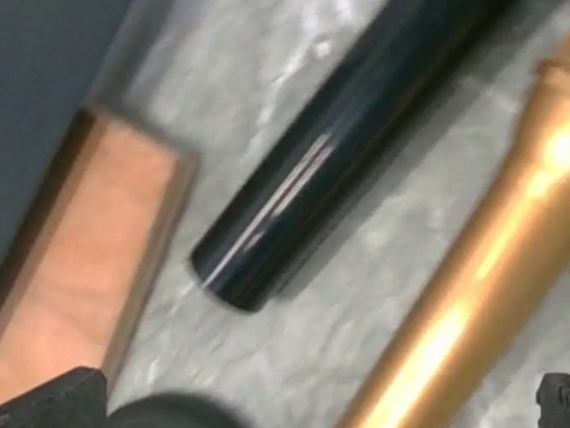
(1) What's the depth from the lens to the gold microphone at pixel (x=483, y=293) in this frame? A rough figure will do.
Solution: 9 inches from the camera.
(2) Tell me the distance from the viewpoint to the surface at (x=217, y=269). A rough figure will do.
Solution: 11 inches or so.
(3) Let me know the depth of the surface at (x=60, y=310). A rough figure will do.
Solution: The depth is 14 inches.
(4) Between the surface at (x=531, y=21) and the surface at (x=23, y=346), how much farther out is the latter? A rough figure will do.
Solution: Close to 4 inches.
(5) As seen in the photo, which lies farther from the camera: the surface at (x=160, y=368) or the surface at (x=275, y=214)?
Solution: The surface at (x=160, y=368) is further away.
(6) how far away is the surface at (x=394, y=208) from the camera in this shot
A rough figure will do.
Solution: The camera is 11 inches from the surface at (x=394, y=208).
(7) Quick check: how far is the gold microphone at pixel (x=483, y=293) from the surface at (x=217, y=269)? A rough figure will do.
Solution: Estimated: 4 inches.
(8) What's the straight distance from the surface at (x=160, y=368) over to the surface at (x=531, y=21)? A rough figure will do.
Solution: 8 inches or so.
